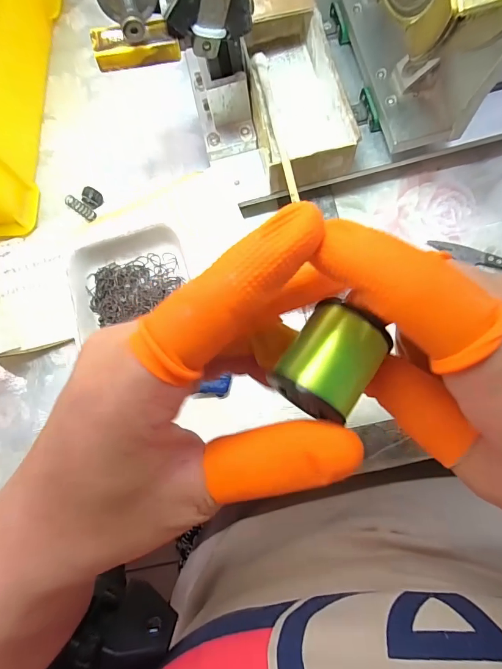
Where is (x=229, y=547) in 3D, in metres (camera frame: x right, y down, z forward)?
(-0.015, 0.148, 0.267)

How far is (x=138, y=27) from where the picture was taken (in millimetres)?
155

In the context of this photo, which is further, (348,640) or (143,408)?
(348,640)

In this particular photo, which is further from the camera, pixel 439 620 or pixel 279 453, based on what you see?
pixel 439 620

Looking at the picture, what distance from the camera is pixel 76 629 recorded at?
0.18m

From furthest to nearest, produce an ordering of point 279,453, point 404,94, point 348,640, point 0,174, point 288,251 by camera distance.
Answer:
point 0,174
point 404,94
point 348,640
point 279,453
point 288,251

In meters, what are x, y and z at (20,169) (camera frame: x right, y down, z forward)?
(-0.165, -0.118, 0.275)

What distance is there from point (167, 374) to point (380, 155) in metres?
0.23

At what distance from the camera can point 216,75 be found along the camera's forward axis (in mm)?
221

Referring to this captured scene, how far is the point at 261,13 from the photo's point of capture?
0.23 metres

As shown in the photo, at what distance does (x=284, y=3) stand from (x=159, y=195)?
13.9cm

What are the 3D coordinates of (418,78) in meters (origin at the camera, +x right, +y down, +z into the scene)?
(0.098, -0.151, 0.226)

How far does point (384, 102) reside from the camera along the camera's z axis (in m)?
0.23

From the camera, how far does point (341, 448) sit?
0.348ft

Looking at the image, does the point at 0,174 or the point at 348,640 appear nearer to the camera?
the point at 348,640

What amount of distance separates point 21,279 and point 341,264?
0.813 ft

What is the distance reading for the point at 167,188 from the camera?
0.28 metres

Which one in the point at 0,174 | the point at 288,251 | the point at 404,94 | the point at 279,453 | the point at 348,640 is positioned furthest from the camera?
the point at 0,174

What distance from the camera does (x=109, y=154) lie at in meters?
0.30

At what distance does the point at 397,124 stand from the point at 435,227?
0.229ft

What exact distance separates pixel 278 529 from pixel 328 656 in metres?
0.10

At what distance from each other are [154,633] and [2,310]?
0.21 m

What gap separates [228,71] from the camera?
21.9cm
